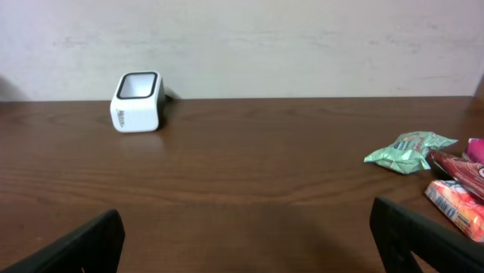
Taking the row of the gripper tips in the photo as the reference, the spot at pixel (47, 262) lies below it.
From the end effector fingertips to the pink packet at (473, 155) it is 40.5 cm.
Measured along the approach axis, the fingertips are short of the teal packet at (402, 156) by 23.2 cm.
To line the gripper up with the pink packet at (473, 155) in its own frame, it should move 32.2 cm to the right and 9.4 cm down.
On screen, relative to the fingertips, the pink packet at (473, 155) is higher.
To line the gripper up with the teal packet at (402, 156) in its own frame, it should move 23.0 cm to the right and 10.0 cm down.
